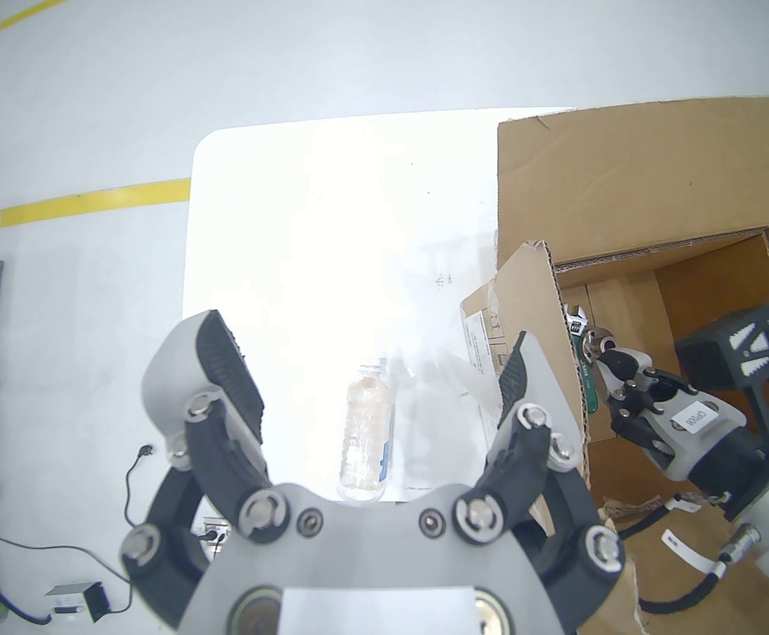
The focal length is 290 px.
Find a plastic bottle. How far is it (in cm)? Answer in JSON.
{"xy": [369, 397], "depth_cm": 40.2}
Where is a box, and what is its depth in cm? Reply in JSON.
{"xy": [637, 212], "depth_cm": 24.3}
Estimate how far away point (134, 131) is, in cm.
118.8
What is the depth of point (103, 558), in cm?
101.1
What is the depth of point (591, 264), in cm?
27.7
